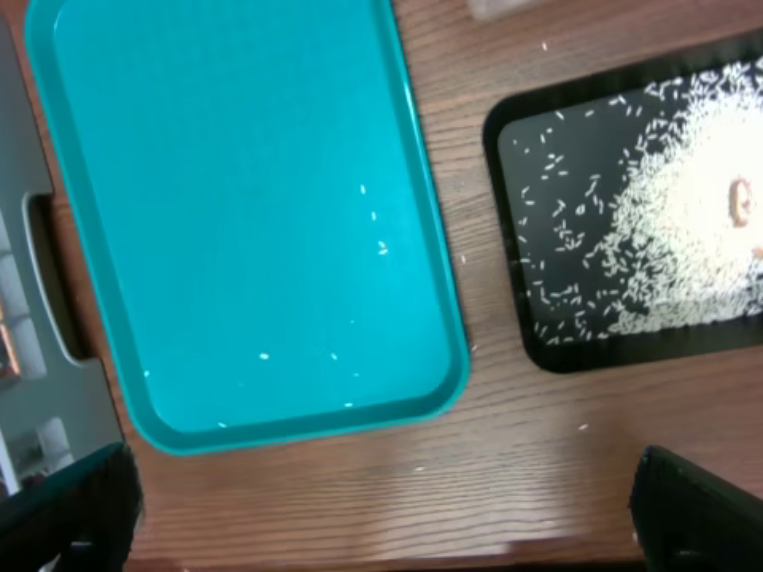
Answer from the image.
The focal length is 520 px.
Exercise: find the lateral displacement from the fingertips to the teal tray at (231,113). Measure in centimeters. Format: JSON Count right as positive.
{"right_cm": -12.4}
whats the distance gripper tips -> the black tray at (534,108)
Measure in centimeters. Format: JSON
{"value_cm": 32.9}
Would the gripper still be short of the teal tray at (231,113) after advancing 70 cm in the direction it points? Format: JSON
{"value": false}
